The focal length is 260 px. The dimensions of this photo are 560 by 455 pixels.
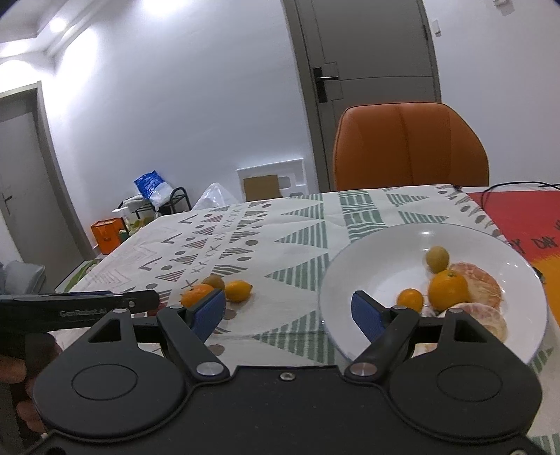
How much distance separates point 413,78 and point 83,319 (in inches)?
71.59

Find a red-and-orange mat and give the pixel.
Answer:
[518,217]

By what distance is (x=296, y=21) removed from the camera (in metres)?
1.25

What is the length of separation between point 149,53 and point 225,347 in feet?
7.05

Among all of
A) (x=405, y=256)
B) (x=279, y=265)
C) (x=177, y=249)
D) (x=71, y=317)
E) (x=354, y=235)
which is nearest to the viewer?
(x=71, y=317)

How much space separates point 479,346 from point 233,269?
0.30m

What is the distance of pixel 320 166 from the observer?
1695 mm

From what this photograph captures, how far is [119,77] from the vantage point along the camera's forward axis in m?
1.55

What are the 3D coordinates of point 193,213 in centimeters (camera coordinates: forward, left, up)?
(57.1, 21.5, 4.0)

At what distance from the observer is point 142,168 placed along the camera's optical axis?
6.260 feet

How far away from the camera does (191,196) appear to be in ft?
6.39

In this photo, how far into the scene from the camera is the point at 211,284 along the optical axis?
28.5cm

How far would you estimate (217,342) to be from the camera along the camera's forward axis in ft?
0.76

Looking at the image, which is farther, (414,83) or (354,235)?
(414,83)

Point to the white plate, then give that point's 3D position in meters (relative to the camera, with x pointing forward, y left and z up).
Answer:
[350, 252], at (0.260, -0.064, -0.021)

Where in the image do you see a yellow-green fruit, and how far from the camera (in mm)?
(438, 258), 238 mm

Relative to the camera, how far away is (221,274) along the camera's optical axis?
32.1cm

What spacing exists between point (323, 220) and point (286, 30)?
5.035ft

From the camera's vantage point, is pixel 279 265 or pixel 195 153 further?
pixel 195 153

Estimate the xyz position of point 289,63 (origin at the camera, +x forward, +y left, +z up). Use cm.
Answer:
(140.6, -1.6, 105.3)
